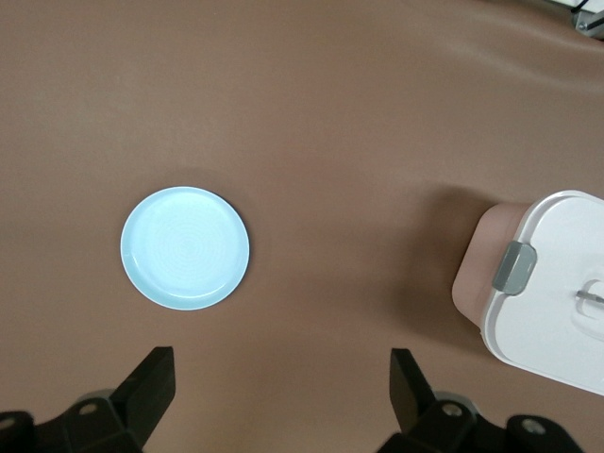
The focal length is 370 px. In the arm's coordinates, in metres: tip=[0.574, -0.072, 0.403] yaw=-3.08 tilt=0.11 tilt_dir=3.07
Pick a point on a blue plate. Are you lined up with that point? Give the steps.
Blue plate: at (185, 247)
Spot straight below the gripper: (268, 244)
Offset right in the image ≈ -0.126 m
Offset up in the image ≈ 0.000 m
Image right, in the arm's axes = (cos(yaw), sin(yaw)) = (cos(-3.08), sin(-3.08)) = (-0.998, -0.062)
Image up, in the arm's axes = (-sin(yaw), cos(yaw)) = (0.062, -0.998)
Move = offset right × image right + offset up × image up = -0.126 × (-0.998, -0.062) + 0.000 × (0.062, -0.998) = (0.126, 0.008) m
New position = tip + move = (0.574, -0.072) + (0.126, 0.008) = (0.700, -0.064) m
Distance to move = √(0.126² + 0.008²) = 0.126 m
Lined up (within 0.02 m)? 0.126 ≥ 0.02, so no
